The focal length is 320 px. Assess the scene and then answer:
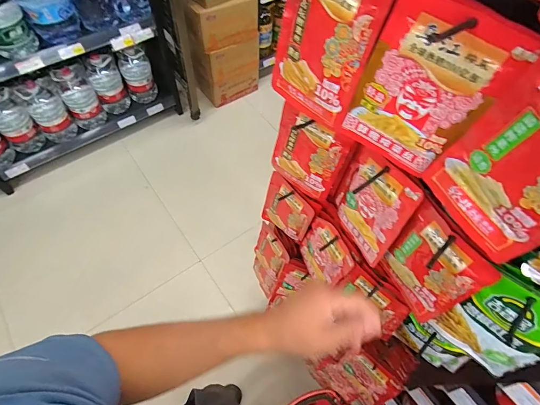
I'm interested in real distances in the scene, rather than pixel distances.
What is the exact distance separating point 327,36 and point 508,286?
0.32 meters

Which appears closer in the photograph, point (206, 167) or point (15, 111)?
point (15, 111)

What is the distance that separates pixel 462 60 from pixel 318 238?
0.38m

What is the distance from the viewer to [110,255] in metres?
2.14

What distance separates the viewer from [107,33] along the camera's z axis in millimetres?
1393

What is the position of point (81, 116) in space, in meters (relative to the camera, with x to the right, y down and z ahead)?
(-0.916, -0.419, 1.540)

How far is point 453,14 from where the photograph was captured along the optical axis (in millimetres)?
247

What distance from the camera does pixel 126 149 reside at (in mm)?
1788

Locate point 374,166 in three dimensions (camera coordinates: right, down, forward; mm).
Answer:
(136, -47, 422)

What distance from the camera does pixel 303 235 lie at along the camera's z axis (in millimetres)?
641

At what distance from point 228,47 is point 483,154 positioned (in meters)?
1.58

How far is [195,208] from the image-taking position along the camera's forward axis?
2193 mm

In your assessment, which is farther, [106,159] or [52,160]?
[106,159]

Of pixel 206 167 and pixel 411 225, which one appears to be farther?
pixel 206 167

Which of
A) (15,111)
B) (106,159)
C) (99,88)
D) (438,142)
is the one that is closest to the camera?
(438,142)

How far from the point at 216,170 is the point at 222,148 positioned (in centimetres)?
16.8

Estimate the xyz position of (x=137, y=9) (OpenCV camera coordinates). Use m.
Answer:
(-0.566, -0.821, 1.352)

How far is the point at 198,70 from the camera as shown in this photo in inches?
64.66

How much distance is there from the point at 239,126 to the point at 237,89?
0.24 m

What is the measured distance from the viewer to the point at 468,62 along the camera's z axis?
262mm

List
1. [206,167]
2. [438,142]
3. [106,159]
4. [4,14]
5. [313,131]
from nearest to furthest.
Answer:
[438,142], [313,131], [4,14], [106,159], [206,167]

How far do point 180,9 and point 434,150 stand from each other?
1.34m

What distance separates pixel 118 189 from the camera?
1936 millimetres
